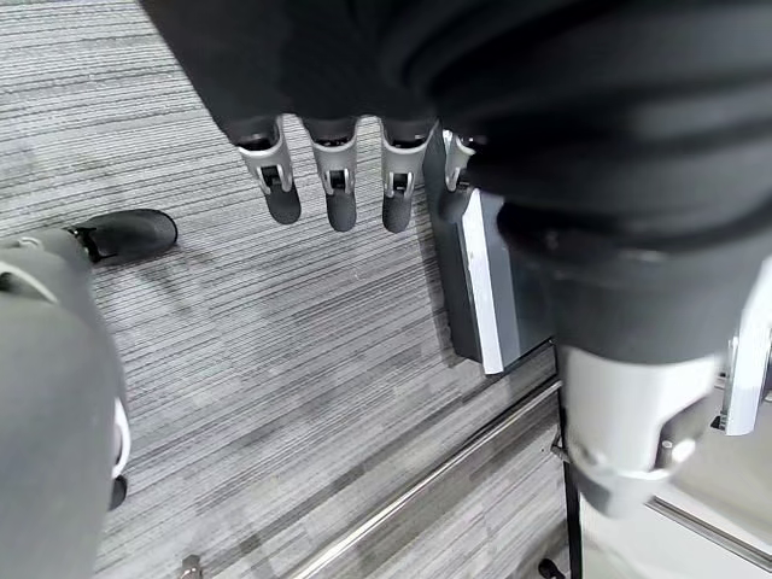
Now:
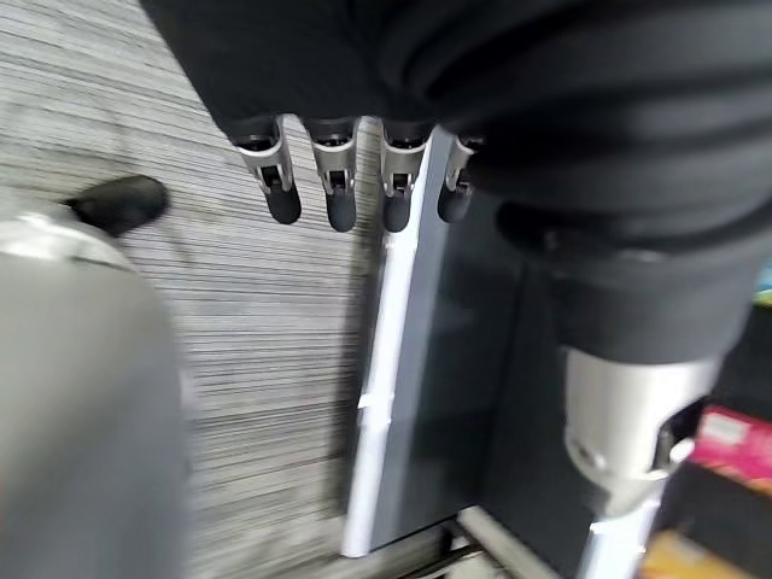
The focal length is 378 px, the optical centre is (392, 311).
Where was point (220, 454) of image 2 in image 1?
[344, 334]
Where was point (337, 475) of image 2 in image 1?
[447, 334]
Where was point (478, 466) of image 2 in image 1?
hidden
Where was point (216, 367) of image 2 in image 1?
[313, 255]
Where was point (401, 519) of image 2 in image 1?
[520, 343]
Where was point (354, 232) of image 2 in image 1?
hidden
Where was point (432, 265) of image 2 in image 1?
hidden
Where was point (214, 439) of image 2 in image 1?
[335, 322]
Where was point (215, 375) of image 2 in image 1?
[315, 264]
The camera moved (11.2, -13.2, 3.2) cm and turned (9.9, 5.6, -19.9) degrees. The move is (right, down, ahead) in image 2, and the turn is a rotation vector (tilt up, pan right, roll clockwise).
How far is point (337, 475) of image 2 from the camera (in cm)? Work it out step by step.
Match in image 1: (447, 334)
Lens distortion: small
Without the rotation = (447, 334) rotated by (-9.9, -5.6, 19.9) degrees = (389, 411)
Disparity in y = 411 - 475 = -64 px
Pixels from centre = 411 - 311 = 100 px
Depth = (focal length * move down - pixels from centre * move ahead) / disparity = (378 * (-13.2) - 100 * 3.2) / (-64) = (-4989.6 - 320) / (-64) = -5309.6 / (-64) = 83.0 cm
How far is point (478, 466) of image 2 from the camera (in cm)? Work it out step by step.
Match in image 1: hidden, so can't triangulate
Depth by eye ~ 83.8 cm
